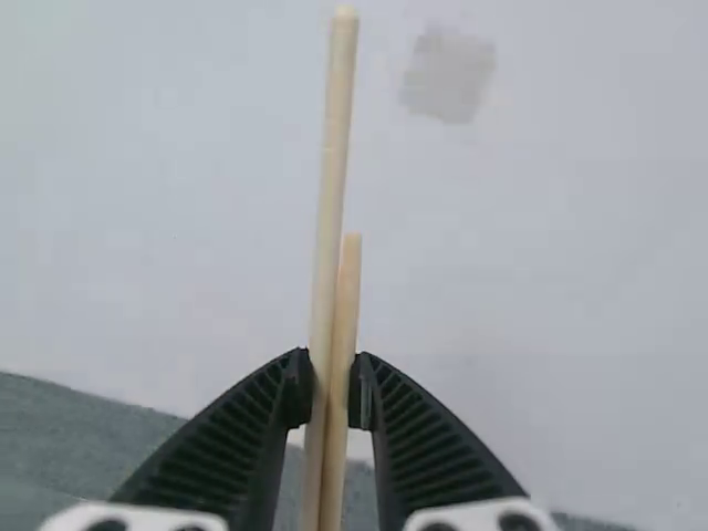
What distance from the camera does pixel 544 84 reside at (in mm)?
334

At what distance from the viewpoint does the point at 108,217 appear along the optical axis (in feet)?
1.39

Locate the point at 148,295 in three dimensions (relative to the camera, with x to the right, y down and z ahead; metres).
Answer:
(-0.194, 0.027, 0.449)

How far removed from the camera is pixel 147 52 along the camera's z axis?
14.26 inches

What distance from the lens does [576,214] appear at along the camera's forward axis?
1.208 ft

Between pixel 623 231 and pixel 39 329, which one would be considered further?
pixel 39 329

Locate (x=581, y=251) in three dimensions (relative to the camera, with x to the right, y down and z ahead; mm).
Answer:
(164, -11, 380)

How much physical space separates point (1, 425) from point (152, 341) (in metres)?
0.15

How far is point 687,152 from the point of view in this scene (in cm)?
34.0

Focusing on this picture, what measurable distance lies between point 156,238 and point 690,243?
16.52 inches

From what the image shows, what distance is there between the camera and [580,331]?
0.41 metres

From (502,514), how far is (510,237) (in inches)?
12.91

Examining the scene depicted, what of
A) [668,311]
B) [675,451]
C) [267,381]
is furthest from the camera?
[675,451]

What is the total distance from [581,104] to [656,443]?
0.31 metres

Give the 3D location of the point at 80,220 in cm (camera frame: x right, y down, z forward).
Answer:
(-24.3, -3.9, 42.8)

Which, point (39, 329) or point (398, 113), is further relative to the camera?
point (39, 329)

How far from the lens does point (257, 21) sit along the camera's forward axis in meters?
0.34

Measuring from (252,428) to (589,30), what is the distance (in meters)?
0.33

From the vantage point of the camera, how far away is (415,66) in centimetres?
33.9

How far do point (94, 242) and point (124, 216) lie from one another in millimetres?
42

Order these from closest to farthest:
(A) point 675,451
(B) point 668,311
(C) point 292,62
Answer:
(C) point 292,62 < (B) point 668,311 < (A) point 675,451

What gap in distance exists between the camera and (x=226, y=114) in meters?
0.37
